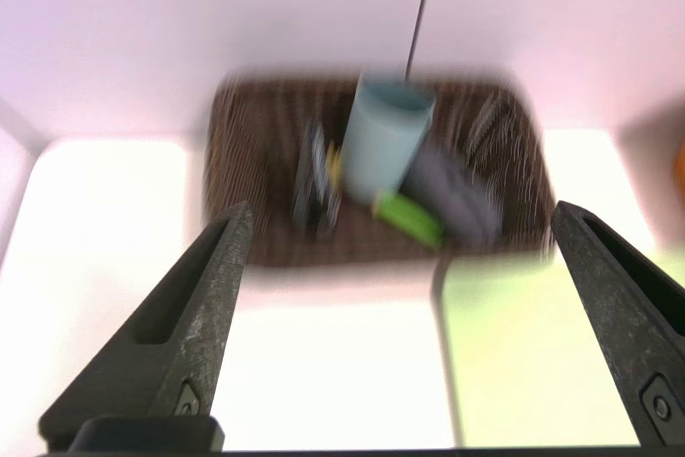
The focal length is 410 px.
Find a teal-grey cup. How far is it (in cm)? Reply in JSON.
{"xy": [393, 125], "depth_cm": 36.5}
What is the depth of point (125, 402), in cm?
6.2
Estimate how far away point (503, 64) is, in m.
0.421
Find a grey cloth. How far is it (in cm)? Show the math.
Location: (441, 186)
Opposite edges: (438, 217), (474, 175)
Apparent size = √((474 - 438)² + (217 - 175)²) = 55 px
Real size ≈ 5.9 cm
Depth = focal length · real size / apparent size = 410 · 5.9 / 55 = 44.0 cm
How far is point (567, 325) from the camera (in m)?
0.414
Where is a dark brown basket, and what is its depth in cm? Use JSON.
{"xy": [263, 108], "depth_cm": 40.4}
